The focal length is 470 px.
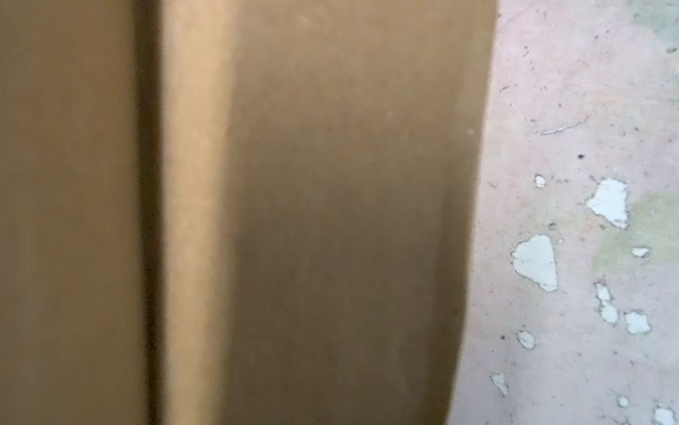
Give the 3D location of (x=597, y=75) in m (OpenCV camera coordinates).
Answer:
(0.097, -0.050, 0.188)

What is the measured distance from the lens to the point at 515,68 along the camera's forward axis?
207 mm

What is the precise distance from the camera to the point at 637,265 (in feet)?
0.615

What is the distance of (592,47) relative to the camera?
0.618 ft

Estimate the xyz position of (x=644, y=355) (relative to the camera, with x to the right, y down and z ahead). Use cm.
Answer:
(11.0, 4.7, 18.9)

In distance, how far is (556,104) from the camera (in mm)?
198

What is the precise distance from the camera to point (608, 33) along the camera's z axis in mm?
185

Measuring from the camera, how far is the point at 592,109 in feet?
0.626

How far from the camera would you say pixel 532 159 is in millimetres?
206

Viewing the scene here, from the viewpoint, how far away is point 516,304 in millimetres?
216

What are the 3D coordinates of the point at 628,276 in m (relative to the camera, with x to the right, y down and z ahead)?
(0.106, 0.021, 0.190)

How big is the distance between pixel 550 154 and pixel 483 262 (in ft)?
0.173

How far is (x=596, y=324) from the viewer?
0.198m

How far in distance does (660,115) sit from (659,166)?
0.017 meters
